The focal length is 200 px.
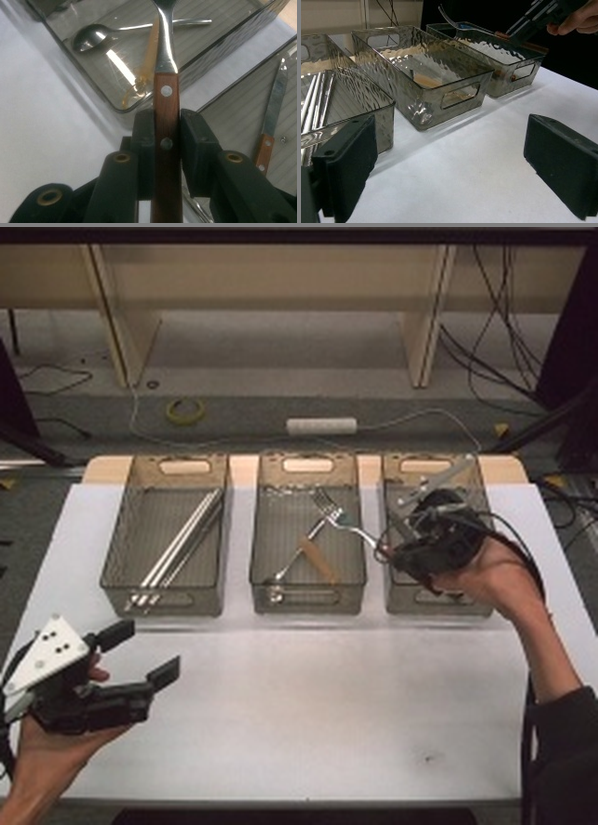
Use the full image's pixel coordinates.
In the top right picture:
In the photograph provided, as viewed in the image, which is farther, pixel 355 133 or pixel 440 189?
pixel 440 189

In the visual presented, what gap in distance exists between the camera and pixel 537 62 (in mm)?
458

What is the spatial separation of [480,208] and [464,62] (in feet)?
0.870

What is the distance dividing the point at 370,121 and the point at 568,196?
0.086 m

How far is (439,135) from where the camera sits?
0.311 meters

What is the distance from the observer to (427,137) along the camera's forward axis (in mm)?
302

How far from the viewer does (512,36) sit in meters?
0.336

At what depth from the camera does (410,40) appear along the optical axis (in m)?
0.503

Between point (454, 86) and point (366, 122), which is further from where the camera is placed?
point (454, 86)

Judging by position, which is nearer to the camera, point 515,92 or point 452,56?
point 452,56

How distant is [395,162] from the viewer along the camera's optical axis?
257mm

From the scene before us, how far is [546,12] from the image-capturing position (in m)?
0.304

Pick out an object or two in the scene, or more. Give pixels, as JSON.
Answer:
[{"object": "held fork", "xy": [462, 24]}]

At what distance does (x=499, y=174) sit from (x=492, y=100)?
0.591ft

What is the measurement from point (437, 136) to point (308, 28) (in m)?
0.911

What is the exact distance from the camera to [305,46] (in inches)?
13.82

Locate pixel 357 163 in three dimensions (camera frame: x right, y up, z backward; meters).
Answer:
(-0.035, -0.020, -0.075)

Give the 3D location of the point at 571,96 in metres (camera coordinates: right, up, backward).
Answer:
(0.283, 0.034, -0.486)
